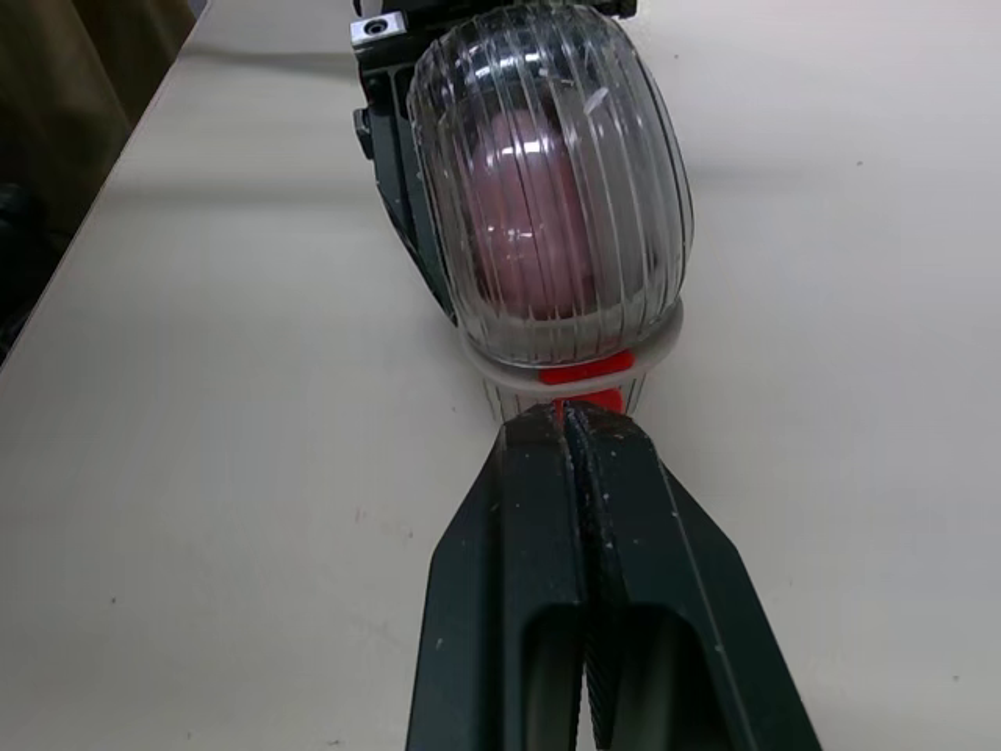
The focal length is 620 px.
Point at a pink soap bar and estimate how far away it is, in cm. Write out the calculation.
Pixel: (534, 254)
Edge pixels: (511, 117), (543, 318)
Size in pixels = √((543 - 511)² + (318 - 117)²) = 204 px
Actual size ≈ 3.6 cm
Distance from the camera = focal length × actual size / size in pixels = 620 × 3.6 / 204 = 10.9 cm
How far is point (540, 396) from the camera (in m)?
0.121
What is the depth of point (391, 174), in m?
0.149
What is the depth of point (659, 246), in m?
0.111
